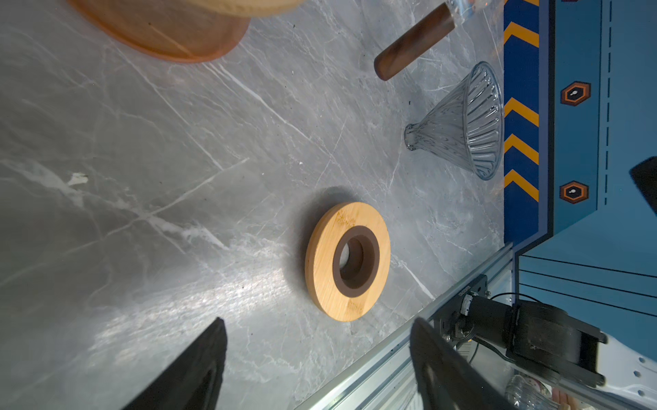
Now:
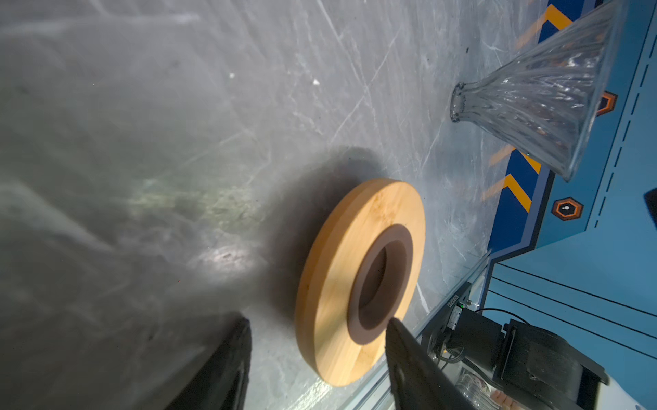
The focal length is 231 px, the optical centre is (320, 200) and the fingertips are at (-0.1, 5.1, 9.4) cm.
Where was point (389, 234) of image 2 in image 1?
[353, 232]
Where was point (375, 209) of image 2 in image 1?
[339, 219]
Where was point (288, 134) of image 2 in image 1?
[290, 190]
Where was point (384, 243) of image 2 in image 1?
[350, 237]
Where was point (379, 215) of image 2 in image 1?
[343, 222]
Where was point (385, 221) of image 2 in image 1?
[348, 225]
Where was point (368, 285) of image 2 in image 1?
[351, 264]
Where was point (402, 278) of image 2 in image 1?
[374, 259]
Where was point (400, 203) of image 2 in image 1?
[357, 213]
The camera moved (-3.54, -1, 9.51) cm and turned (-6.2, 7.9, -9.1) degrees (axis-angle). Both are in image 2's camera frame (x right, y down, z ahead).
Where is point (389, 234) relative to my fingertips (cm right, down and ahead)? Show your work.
Match in image 1: (353, 232)
Lens distortion: small
With the camera's turn undone = (353, 232) rotated by (6.2, -7.9, 9.1) degrees = (317, 209)
Parallax in x = 317 - 389 = -72 px
Pixels from centre = 317 - 320 = -3 px
Depth = (focal length × move right - pixels from centre × move ahead) / parallax = (231 × (-3.54) - (-3) × 9.51) / (-72) = (-817.74 - (-28.53)) / (-72) = -789.21 / (-72) = 11.0 cm
Right of the camera = (x - centre x) × depth / focal length = (389 - 320) × 11.0 / 231 = 3.3 cm
Down from the camera = (y - centre y) × depth / focal length = (234 - 200) × 11.0 / 231 = 1.6 cm
From the fingertips = (right, down, depth) - fingertips = (3.3, 1.6, 11.0) - (-0.1, 5.1, 9.4) = (3.4, -3.5, 1.6) cm
If I closed now, would that point be between the fingertips? no
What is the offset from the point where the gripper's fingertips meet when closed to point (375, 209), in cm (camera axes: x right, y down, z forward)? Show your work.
Match in image 1: (339, 219)
Lens distortion: small
With the camera's turn undone = (339, 219) rotated by (6.2, -7.9, 9.1) degrees = (306, 194)
Parallax in x = 306 - 375 = -69 px
Pixels from centre = 306 - 320 = -14 px
Depth = (focal length × move right - pixels from centre × move ahead) / parallax = (231 × (-3.54) - (-14) × 9.51) / (-69) = (-817.74 - (-133.14)) / (-69) = -684.6 / (-69) = 9.9 cm
Right of the camera = (x - centre x) × depth / focal length = (375 - 320) × 9.9 / 231 = 2.4 cm
Down from the camera = (y - centre y) × depth / focal length = (209 - 200) × 9.9 / 231 = 0.4 cm
From the fingertips = (right, down, depth) - fingertips = (2.4, 0.4, 9.9) - (-0.1, 5.1, 9.4) = (2.5, -4.7, 0.5) cm
If I closed now, would that point be between the fingertips? no
